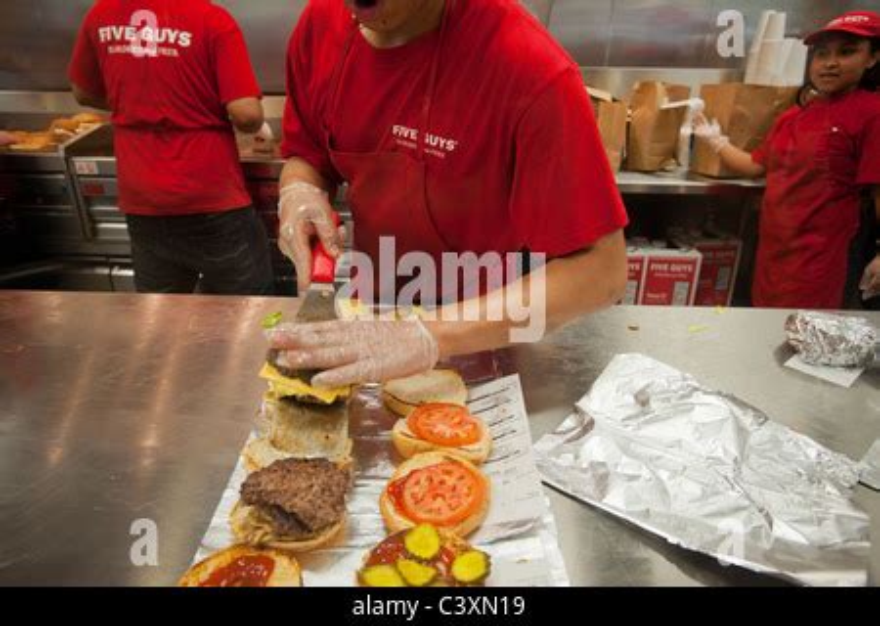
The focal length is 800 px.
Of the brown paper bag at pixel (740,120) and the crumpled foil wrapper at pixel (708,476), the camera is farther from the brown paper bag.
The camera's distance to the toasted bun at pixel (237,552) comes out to 28 inches.
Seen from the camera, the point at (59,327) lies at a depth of 43 inches.
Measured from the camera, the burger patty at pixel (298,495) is 29 inches away.
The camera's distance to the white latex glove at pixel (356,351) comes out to 32 inches.
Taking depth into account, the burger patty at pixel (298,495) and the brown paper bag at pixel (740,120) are 61 inches apart.
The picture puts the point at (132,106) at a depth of 65 inches.
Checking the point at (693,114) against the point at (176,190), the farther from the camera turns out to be the point at (693,114).
